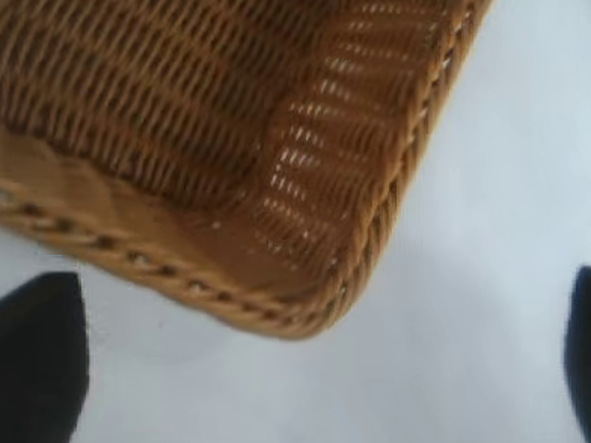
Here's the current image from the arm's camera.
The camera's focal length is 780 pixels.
| farther one between pixel <297, 2> and pixel <61, 240> | pixel <297, 2> |
| pixel <100, 375> distance to camera (cm) | 35.8 |
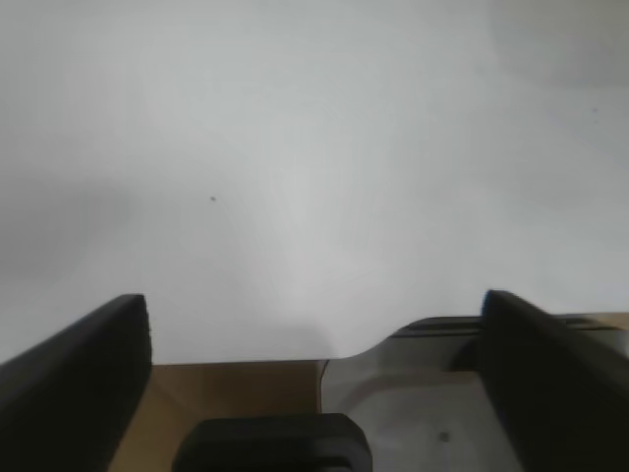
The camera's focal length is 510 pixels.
| farther one between pixel <543, 363> and pixel <355, 291> | pixel <355, 291> |
| pixel <178, 192> distance to camera (cm) | 29.1 |
